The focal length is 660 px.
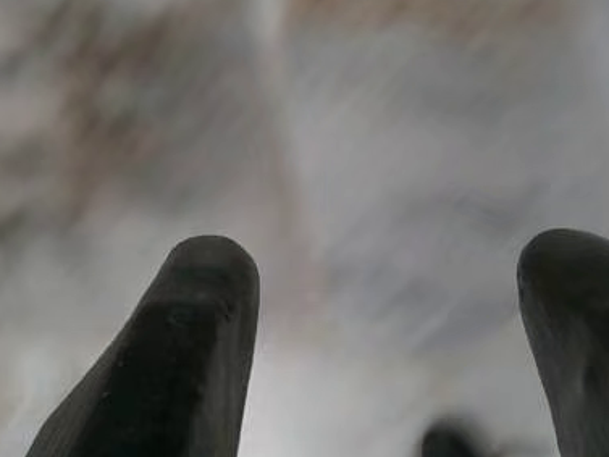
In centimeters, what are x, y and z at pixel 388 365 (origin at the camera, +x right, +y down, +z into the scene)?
(8.1, 13.2, 62.6)

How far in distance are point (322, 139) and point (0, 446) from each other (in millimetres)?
434

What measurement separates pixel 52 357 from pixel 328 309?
0.274m

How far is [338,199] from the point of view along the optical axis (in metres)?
0.642

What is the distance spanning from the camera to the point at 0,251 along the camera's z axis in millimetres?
699

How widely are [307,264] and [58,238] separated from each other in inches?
9.90

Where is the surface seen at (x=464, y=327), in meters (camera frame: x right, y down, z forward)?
(0.154, 0.096, 0.624)

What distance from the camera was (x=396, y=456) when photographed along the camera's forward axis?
0.618 meters

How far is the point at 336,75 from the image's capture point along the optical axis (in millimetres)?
656

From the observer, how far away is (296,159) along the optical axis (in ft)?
2.127

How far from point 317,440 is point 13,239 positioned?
369 mm

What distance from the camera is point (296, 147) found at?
0.649m

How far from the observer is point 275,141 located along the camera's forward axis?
2.137ft

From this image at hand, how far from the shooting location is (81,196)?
67.9cm

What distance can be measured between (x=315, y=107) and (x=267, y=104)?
0.048 metres

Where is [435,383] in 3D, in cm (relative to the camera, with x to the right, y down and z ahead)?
(12.5, 14.9, 62.1)

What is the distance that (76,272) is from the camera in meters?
0.662
